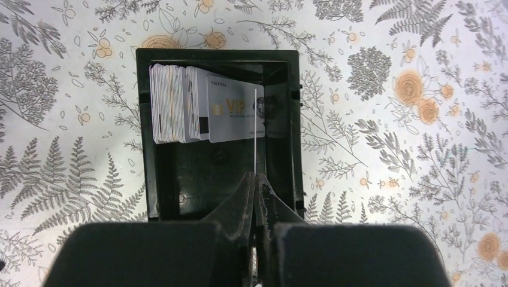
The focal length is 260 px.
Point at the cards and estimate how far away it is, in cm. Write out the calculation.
Location: (170, 104)
Endpoints: (206, 70), (208, 139)
Apparent size = sqrt((208 - 206)**2 + (139 - 70)**2) = 69 px
Physical size ~ 5.3 cm
Distance = focal length * physical size / apparent size = 260 * 5.3 / 69 = 20.0 cm
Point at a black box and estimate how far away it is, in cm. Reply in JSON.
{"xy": [151, 168], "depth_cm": 18.6}
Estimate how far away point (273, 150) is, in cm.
25.0
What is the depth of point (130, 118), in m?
0.251
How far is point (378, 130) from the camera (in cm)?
31.1
